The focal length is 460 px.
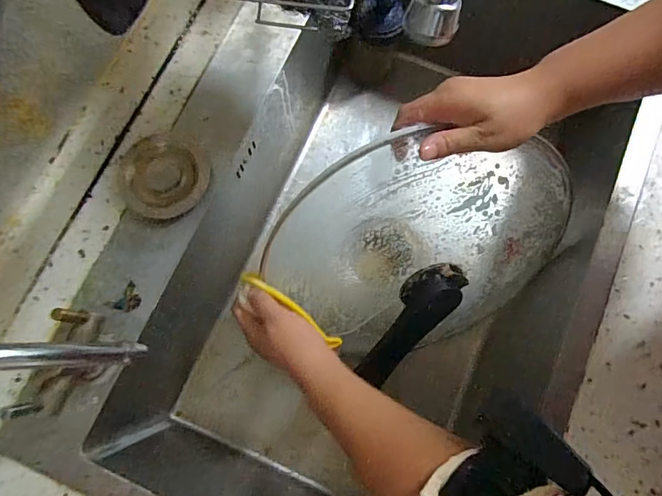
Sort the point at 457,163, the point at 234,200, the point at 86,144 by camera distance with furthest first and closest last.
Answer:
the point at 234,200
the point at 86,144
the point at 457,163

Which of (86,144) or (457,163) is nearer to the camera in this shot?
(457,163)

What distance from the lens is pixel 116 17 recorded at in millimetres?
203

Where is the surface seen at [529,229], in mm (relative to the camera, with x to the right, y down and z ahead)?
(192, -18, 443)

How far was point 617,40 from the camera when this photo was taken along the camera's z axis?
1.053 ft

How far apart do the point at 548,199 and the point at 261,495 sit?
42.0cm

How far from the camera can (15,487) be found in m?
0.39

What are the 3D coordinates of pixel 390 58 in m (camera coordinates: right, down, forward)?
(0.088, -0.278, 0.672)

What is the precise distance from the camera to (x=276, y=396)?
1.925ft

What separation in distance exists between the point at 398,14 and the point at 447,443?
481mm

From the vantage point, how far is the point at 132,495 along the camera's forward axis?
389mm

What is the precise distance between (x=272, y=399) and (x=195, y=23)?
448 millimetres

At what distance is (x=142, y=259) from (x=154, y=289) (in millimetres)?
31

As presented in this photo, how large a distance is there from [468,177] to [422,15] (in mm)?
132

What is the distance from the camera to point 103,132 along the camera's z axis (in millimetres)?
430

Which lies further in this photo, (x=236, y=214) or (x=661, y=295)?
(x=236, y=214)

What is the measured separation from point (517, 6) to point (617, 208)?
25.7 centimetres

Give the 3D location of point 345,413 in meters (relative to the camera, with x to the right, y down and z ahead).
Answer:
(0.012, 0.134, 0.369)

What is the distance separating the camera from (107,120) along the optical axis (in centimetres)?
42.9

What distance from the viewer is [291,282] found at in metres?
0.44

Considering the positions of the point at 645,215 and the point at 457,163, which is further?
the point at 645,215

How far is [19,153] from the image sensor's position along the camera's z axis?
0.37 metres

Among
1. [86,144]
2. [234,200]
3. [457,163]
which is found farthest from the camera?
[234,200]
